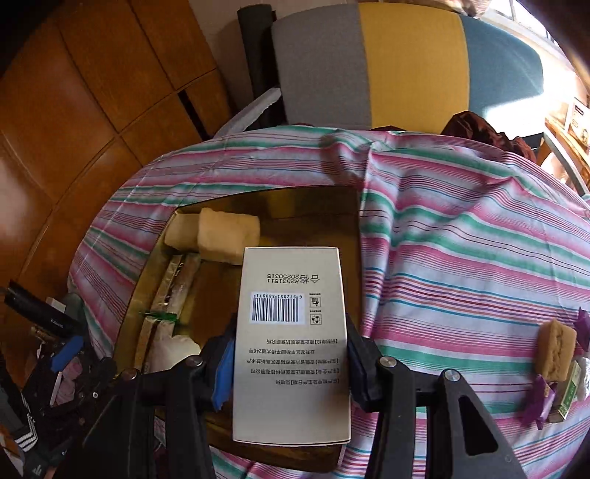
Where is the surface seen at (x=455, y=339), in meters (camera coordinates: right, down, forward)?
(0.164, 0.081, 0.170)

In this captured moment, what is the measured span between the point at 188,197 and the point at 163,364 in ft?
1.110

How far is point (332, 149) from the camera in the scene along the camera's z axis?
0.358 meters

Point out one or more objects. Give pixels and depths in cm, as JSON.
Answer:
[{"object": "carton box", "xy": [291, 342], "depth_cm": 9.5}, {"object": "tablecloth", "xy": [460, 258], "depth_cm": 21.1}]

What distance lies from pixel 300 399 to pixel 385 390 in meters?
0.036

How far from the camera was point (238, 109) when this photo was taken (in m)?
1.187

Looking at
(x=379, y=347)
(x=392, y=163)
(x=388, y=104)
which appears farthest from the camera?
(x=388, y=104)

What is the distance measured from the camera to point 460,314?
7.12 inches

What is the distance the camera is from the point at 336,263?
0.111 meters

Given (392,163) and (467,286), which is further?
(392,163)

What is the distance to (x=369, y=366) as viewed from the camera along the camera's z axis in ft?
0.250

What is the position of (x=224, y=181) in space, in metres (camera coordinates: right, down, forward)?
(-0.127, -0.148, 0.409)

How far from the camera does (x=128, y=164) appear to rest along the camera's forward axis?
28.46 inches

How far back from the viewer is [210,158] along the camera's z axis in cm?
48.2

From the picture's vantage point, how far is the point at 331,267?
0.110m

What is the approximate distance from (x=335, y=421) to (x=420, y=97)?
90.9 cm

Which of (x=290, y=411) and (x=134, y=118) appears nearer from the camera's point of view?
(x=290, y=411)

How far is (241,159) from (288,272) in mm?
392
